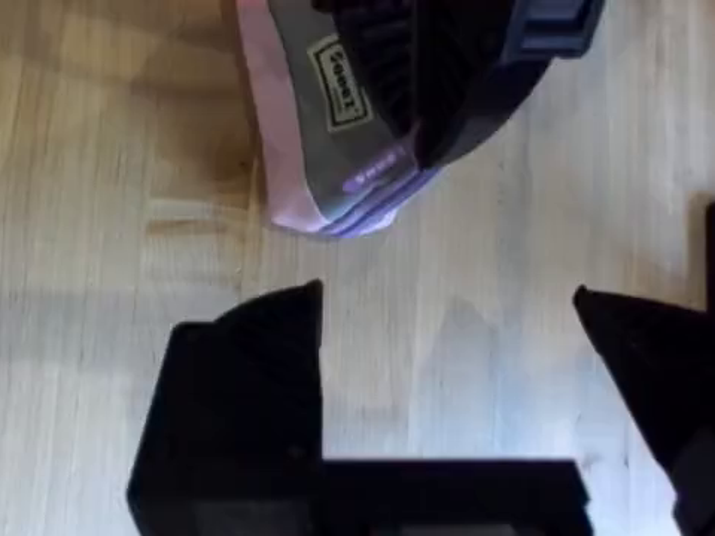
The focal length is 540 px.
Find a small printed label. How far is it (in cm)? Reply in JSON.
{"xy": [346, 97], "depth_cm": 21.6}
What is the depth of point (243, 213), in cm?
26.6
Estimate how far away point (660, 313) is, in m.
0.19
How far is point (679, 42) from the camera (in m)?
0.36
